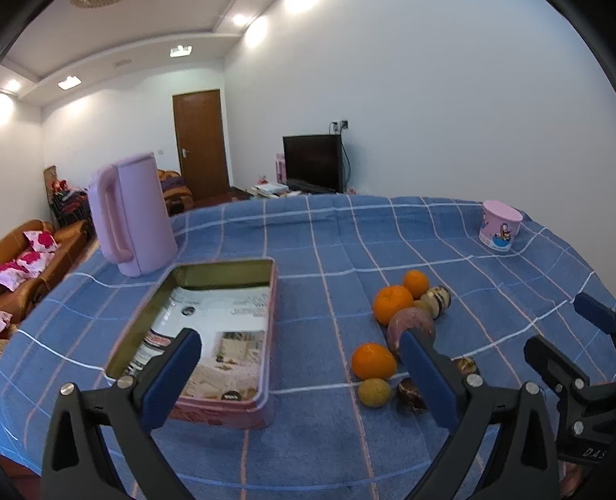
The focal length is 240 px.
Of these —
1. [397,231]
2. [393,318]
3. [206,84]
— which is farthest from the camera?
[206,84]

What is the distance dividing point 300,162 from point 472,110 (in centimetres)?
145.6

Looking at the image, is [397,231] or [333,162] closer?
[397,231]

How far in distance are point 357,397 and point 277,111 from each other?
108.04 inches

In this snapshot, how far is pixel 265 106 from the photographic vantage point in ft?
8.206

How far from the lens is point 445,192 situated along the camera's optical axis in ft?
3.767

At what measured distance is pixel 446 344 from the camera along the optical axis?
21.3cm

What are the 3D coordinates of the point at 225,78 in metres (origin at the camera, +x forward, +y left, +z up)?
(3.318, 1.427, 3.121)

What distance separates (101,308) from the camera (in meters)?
0.270

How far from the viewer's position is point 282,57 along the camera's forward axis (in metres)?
1.901

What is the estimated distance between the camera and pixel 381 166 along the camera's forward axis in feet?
4.903

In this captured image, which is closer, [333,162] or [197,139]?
[333,162]

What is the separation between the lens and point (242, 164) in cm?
365.6

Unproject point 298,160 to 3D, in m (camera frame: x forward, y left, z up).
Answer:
(2.006, 0.075, 0.787)

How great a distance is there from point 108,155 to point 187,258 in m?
4.104

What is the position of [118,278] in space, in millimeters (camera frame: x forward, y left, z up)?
(351, 360, -50)

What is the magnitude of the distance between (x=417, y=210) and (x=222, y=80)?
4.587 m

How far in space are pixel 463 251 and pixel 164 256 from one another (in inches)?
22.50

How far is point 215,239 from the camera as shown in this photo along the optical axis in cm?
46.1

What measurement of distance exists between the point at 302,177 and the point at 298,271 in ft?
5.943

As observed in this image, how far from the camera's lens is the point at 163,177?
3.125 metres

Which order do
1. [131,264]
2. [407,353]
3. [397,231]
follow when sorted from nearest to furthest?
[407,353] < [131,264] < [397,231]

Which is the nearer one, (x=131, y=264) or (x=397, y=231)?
(x=131, y=264)
